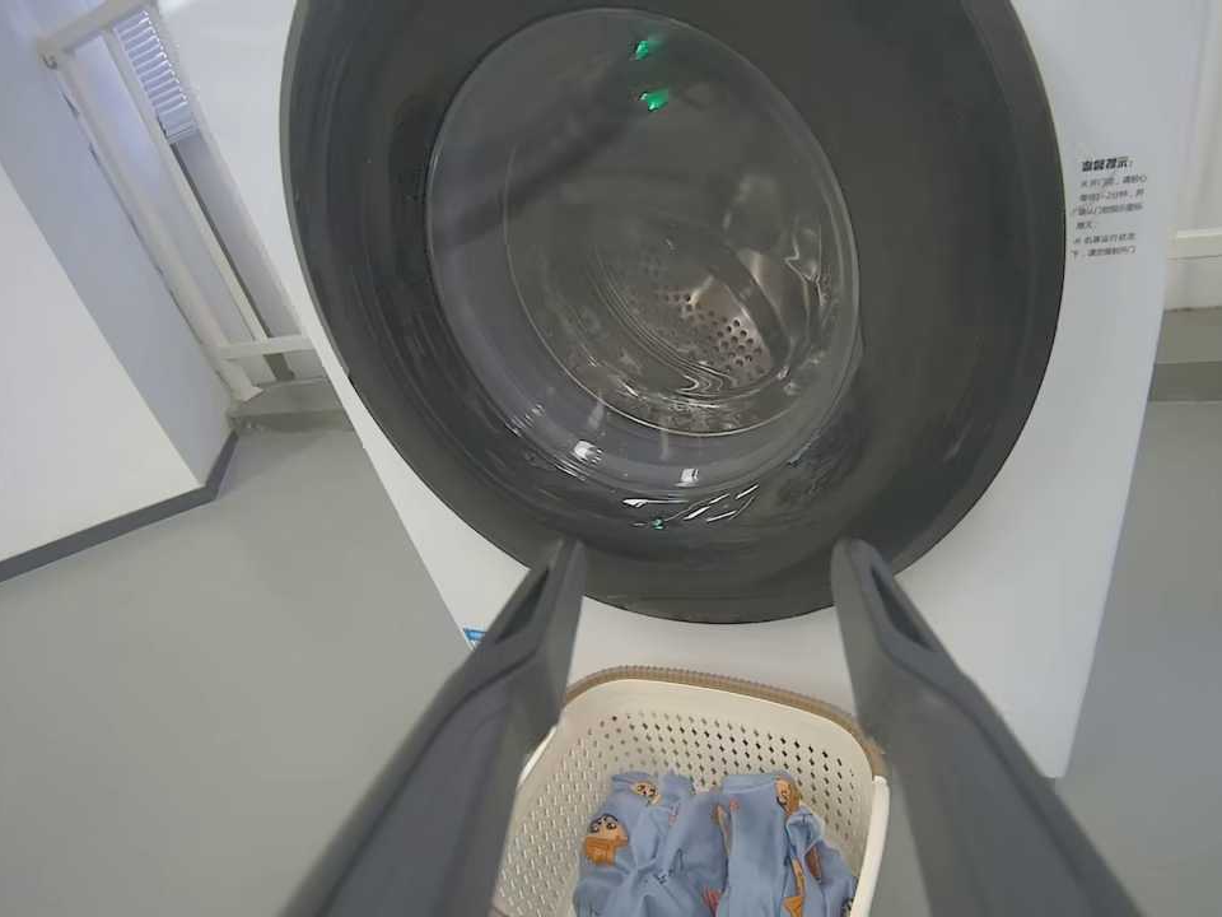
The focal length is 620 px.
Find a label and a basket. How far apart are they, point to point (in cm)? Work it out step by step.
Label: pixel (1110, 195), depth ≈ 27.3 cm
Basket: pixel (652, 721), depth ≈ 53.5 cm
Offset across the image ≈ 41.0 cm
Depth offset = 53.5 - 27.3 = 26.2 cm
Total distance = sqrt(offset across the image^2 + depth offset^2) = sqrt(41.0^2 + 26.2^2) = 48.7 cm
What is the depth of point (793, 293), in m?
0.365
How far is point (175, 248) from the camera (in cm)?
142.6
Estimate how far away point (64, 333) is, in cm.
107.7
